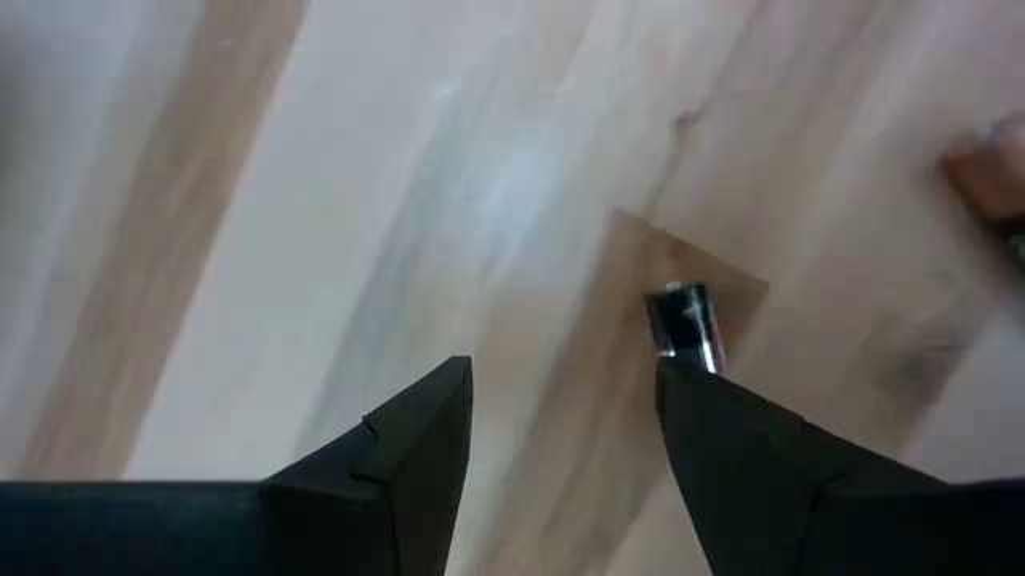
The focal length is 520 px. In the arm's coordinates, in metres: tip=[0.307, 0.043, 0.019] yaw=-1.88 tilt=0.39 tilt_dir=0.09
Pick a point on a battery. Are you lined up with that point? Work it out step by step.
Battery: pixel (686, 320)
Spot straight below the gripper: (570, 372)
Offset right in the image ~ 0.025 m
Offset up in the image ~ 0.012 m
Image right, in the arm's axes = (cos(yaw), sin(yaw)) = (cos(-1.88), sin(-1.88)) = (-0.304, -0.953)
Image up, in the arm's axes = (-sin(yaw), cos(yaw)) = (0.953, -0.304)
Move = offset right * image right + offset up * image up = 0.025 * (-0.304, -0.953) + 0.012 * (0.953, -0.304) = (0.004, -0.027) m
Target = tip + move = (0.307, 0.043) + (0.004, -0.027) = (0.311, 0.016) m
Distance to move = sqrt(0.004**2 + (-0.027)**2) = 0.027 m
Lined up (within 0.02 m)? 0.027 >= 0.02, so no
